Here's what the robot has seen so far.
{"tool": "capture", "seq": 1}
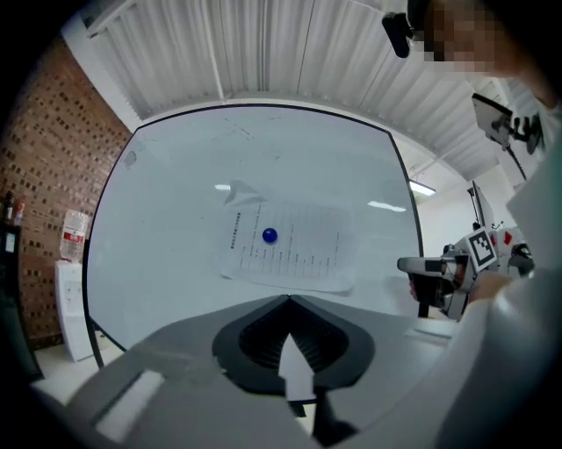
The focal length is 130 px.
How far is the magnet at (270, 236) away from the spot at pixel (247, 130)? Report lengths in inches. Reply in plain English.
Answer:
About 12.1 inches.
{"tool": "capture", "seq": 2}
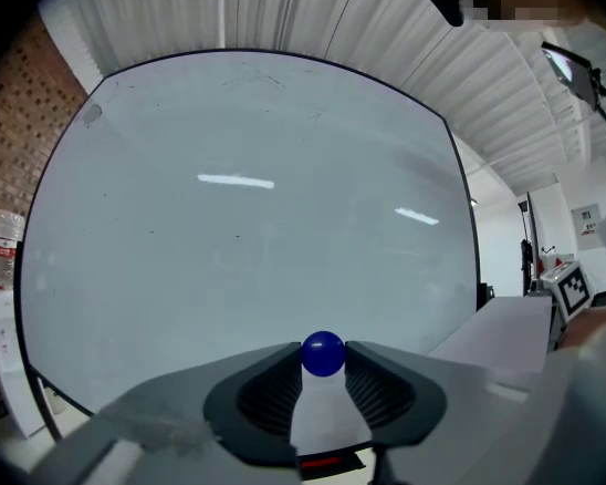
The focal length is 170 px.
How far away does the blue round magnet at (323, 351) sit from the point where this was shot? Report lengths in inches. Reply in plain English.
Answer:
3.7 inches, roughly.
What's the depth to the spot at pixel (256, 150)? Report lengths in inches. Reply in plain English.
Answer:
Estimated at 9.1 inches.
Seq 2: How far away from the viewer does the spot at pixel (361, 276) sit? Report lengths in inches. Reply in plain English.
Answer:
Depth: 9.0 inches.
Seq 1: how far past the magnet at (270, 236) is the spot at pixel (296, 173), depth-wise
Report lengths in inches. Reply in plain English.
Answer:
About 1.7 inches.
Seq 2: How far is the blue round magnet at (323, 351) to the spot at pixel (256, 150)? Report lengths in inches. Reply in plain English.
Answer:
About 10.4 inches.
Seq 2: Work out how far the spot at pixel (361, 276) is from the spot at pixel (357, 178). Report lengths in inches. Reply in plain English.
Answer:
Somewhere around 6.2 inches.
